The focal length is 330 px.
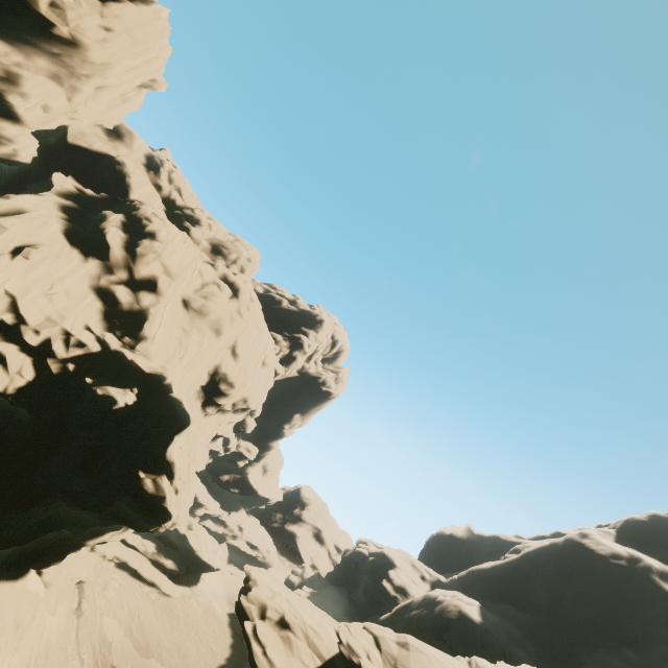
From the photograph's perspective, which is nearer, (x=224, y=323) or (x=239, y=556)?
(x=224, y=323)

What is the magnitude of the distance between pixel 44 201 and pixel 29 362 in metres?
15.2

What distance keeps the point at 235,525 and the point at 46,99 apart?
215 feet

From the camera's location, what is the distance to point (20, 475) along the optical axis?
55.2ft

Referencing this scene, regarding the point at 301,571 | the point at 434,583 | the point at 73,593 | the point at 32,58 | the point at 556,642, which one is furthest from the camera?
the point at 301,571

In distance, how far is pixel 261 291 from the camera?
181 ft

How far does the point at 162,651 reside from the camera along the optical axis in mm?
34250

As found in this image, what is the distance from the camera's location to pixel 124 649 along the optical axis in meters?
32.1

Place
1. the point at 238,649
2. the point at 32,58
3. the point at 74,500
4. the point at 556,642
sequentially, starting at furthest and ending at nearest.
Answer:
the point at 238,649
the point at 556,642
the point at 32,58
the point at 74,500

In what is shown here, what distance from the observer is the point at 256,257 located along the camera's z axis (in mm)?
47156

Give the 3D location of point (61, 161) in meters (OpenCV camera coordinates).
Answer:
(-27.38, -17.33, 33.50)

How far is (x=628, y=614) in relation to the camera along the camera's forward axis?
120 feet

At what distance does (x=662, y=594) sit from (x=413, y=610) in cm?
2728

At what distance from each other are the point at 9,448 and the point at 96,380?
4.83 meters

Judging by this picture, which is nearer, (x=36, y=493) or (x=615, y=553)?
(x=36, y=493)

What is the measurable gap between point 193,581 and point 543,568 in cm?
4737

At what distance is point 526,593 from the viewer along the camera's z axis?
43.6 metres

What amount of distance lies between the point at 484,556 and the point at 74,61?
85.5m

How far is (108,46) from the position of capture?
22406mm

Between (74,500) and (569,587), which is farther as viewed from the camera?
(569,587)

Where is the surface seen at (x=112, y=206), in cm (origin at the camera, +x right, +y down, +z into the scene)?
(-2158, -1244, 3250)

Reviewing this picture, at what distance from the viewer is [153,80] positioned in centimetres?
3403

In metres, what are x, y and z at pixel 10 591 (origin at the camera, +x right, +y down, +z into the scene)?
(-26.14, 20.82, 27.03)
